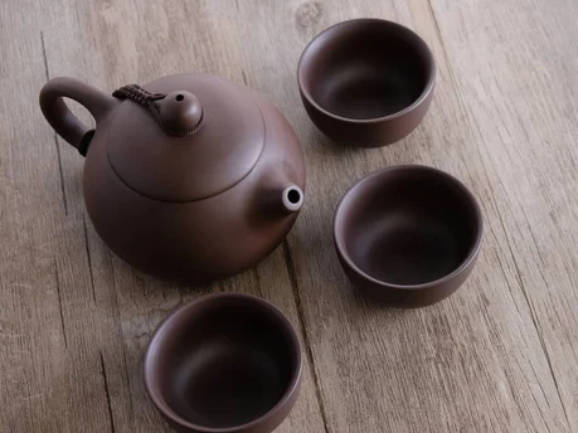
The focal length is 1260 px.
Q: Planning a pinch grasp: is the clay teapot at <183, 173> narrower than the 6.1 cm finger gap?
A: Nope
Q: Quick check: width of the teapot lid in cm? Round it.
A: Side to side, the width of the teapot lid is about 7 cm.
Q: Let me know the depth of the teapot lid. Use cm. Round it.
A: The teapot lid is at a depth of 53 cm.
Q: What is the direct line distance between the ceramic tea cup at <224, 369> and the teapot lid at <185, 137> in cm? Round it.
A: Measured point to point, the ceramic tea cup at <224, 369> and the teapot lid at <185, 137> are 11 cm apart.
